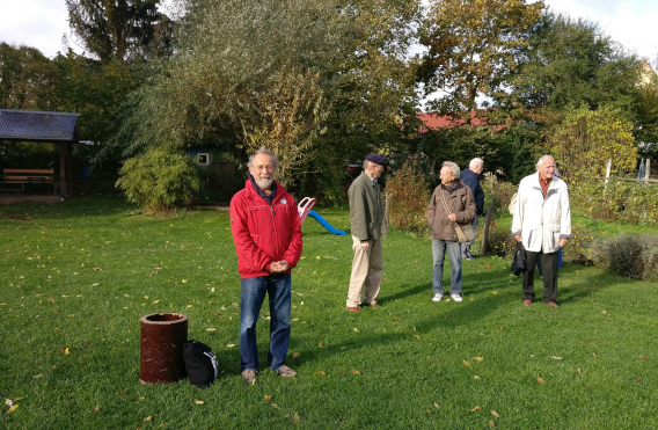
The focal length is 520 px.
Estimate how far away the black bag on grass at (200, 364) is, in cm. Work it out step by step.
Endpoints: (200, 342), (200, 387)
Physical size ≈ 37.1 cm
Apparent size = 387 - 342 = 45 px
Distance = focal length · physical size / apparent size = 520 · 37.1 / 45 = 428.7 cm
